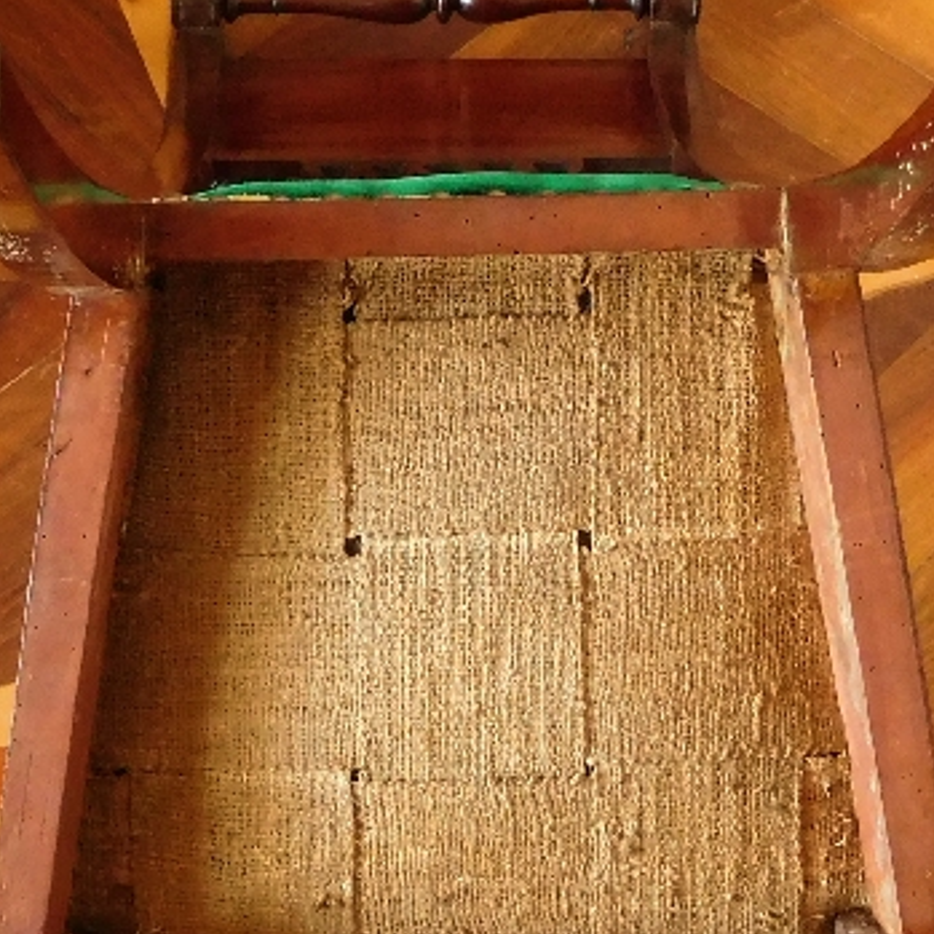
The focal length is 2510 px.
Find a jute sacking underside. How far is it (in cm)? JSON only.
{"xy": [467, 624], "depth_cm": 122.6}
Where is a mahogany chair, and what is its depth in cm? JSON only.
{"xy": [857, 571], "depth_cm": 117.4}
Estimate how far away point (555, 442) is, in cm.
124.0
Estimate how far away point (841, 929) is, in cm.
120.5
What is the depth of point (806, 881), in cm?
122.1
